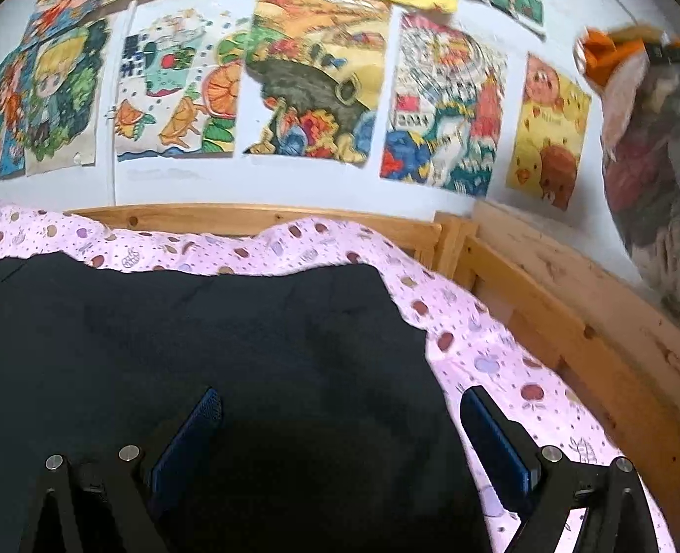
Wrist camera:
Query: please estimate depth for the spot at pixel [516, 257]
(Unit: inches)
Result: 17.4
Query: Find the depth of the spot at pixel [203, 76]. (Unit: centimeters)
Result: 43.3
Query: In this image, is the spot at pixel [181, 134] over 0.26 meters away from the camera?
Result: yes
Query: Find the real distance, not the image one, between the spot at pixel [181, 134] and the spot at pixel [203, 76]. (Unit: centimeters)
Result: 12.0
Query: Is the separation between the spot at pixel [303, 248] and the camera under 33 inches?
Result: yes
